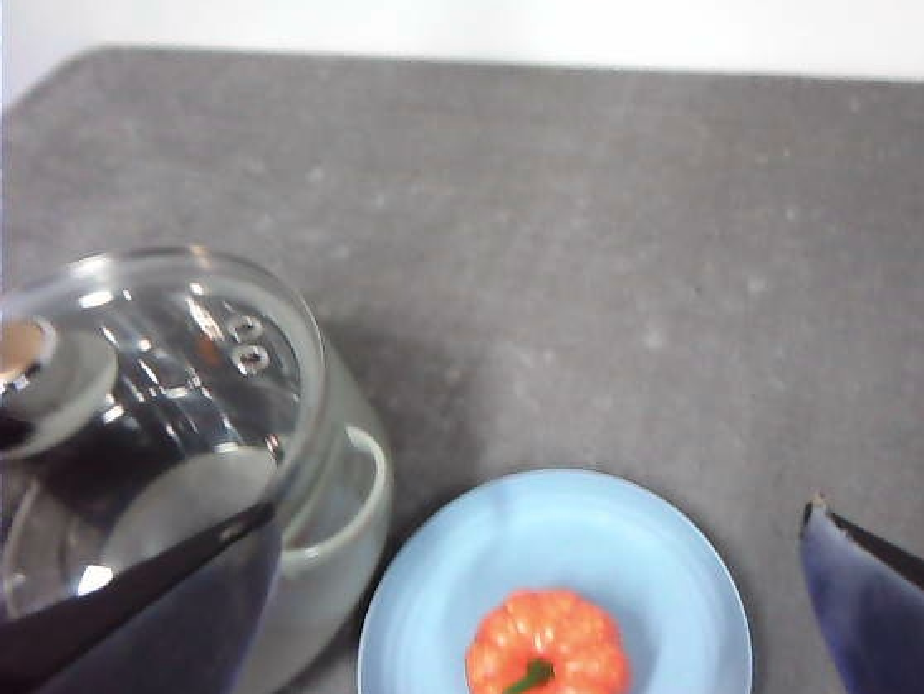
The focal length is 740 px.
Right now, the pumpkin is 23.5 centimeters from the gripper tips.
From the hand's current position, the plate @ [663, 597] is to the right.
In this image, the depth of the plate is roughly 40.8 centimeters.
